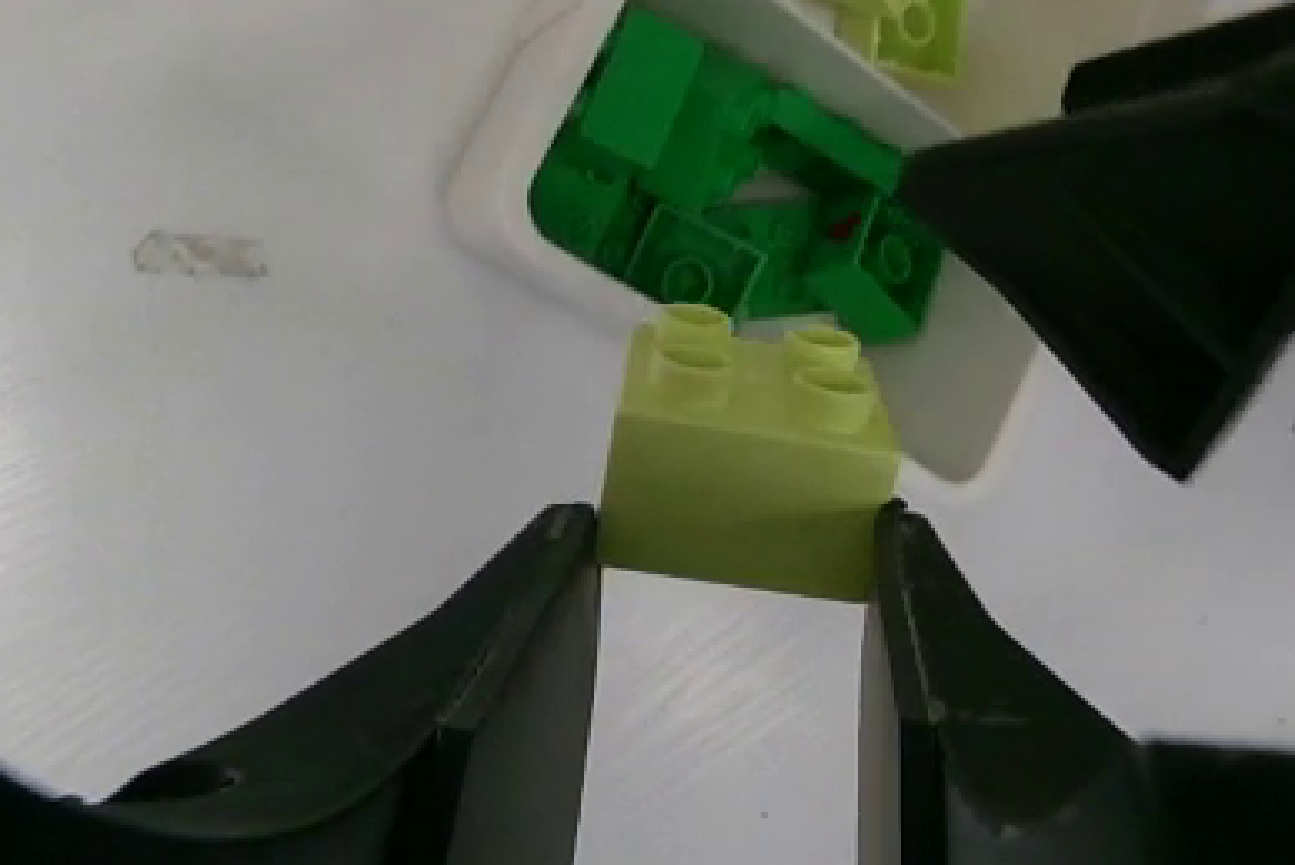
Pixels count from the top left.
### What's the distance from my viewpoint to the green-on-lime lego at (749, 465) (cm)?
14.0 cm

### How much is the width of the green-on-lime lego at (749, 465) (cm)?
3.0 cm

